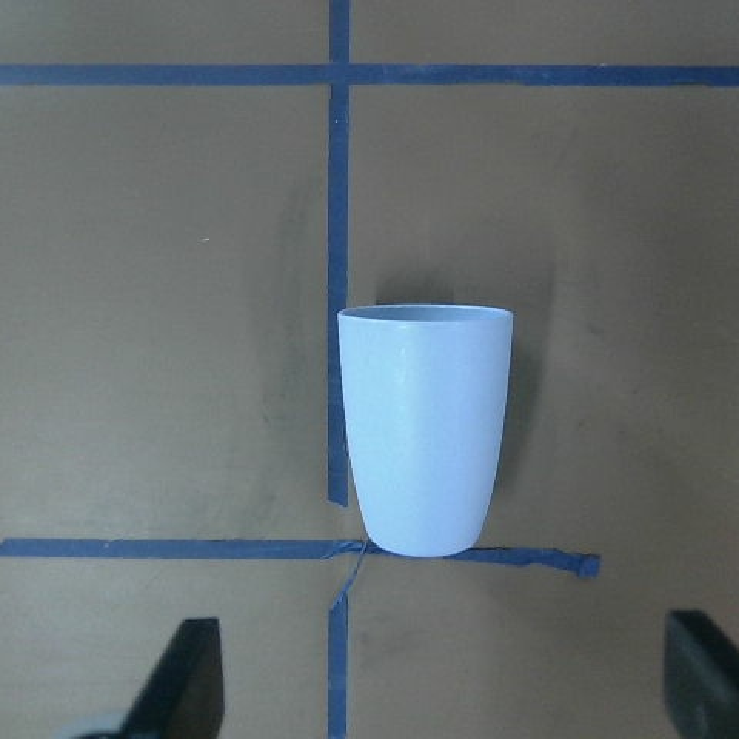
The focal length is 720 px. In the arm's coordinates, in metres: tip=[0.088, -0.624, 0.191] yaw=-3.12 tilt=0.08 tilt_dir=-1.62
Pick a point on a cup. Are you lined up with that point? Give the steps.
Cup: pixel (424, 368)
Where the gripper would land: (414, 498)
Gap right in the picture ~ 0.004 m
Gap up in the picture ~ 0.055 m
Picture right, in the arm's axes = (cos(yaw), sin(yaw)) = (cos(-3.12), sin(-3.12)) = (-1.000, -0.022)
Picture up, in the arm's axes = (-sin(yaw), cos(yaw)) = (0.022, -1.000)
Move = gap right * picture right + gap up * picture up = 0.004 * (-1.000, -0.022) + 0.055 * (0.022, -1.000) = (-0.003, -0.055) m
New position = tip + move = (0.088, -0.624) + (-0.003, -0.055) = (0.085, -0.679) m
Length of the move = sqrt((-0.003)**2 + (-0.055)**2) = 0.055 m
Lined up (within 0.02 m)? 0.055 >= 0.02, so no
